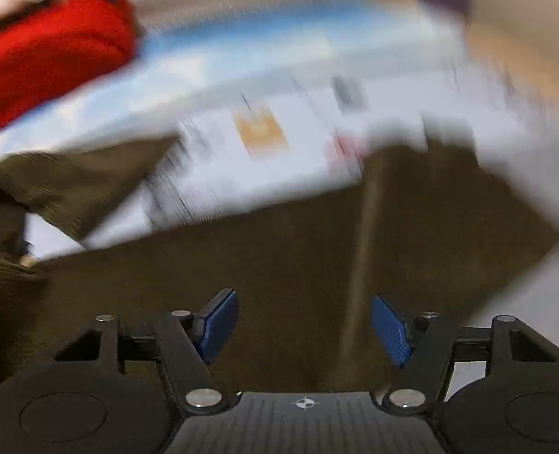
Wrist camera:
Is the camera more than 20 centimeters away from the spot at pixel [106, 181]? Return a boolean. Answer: true
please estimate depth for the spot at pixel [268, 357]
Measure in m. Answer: 0.263 meters
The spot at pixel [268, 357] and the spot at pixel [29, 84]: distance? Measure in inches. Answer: 35.0 inches
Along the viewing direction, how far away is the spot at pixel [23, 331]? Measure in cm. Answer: 28.3 centimeters
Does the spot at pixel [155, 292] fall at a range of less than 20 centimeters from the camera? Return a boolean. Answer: false
